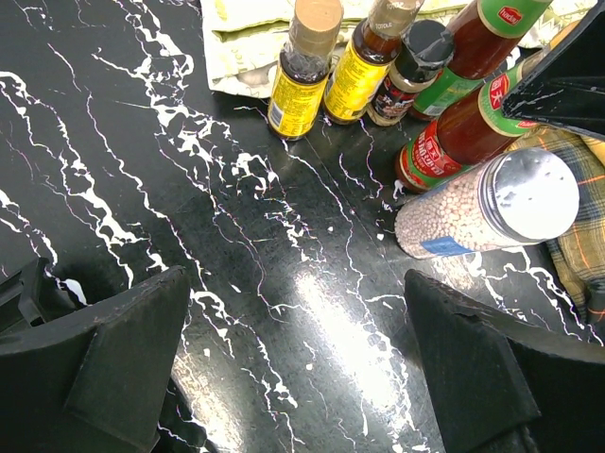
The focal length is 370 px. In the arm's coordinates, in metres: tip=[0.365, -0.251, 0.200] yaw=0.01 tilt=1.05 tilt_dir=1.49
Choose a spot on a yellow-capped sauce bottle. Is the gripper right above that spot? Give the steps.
Yellow-capped sauce bottle: pixel (305, 56)
Where the gripper would land: (269, 287)
Error right in the image ≈ 0.010 m
Error up in the image ≈ 0.140 m
Image right, in the arm's axes = (cos(yaw), sin(yaw)) = (cos(0.01), sin(0.01)) = (1.000, 0.010)
Image up, in the arm's axes = (-sin(yaw), cos(yaw)) = (-0.010, 1.000)
Move = error right · image right + error up · image up = 0.010 · (1.000, 0.010) + 0.140 · (-0.010, 1.000) = (0.009, 0.140) m
Goal = tip + move = (0.365, -0.251) + (0.009, 0.140) = (0.374, -0.111) m
Length of the move = √(0.009² + 0.140²) = 0.140 m
Lined up (within 0.02 m)? 0.140 ≥ 0.02, so no
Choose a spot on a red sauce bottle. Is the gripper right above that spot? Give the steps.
Red sauce bottle: pixel (488, 28)
Where the gripper would land: (269, 287)
Error right in the image ≈ 0.138 m
Error up in the image ≈ 0.176 m
Image right, in the arm's axes = (cos(yaw), sin(yaw)) = (cos(0.01), sin(0.01)) = (1.000, 0.010)
Image up, in the arm's axes = (-sin(yaw), cos(yaw)) = (-0.010, 1.000)
Move = error right · image right + error up · image up = 0.138 · (1.000, 0.010) + 0.176 · (-0.010, 1.000) = (0.136, 0.177) m
Goal = tip + move = (0.365, -0.251) + (0.136, 0.177) = (0.501, -0.074) m
Length of the move = √(0.136² + 0.177²) = 0.223 m
Lined up (within 0.02 m)? 0.223 ≥ 0.02, so no
